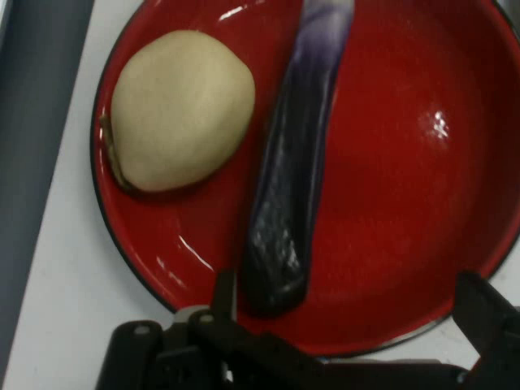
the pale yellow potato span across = 2.8 inches
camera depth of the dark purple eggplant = 10.2 inches
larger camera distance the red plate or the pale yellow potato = The red plate
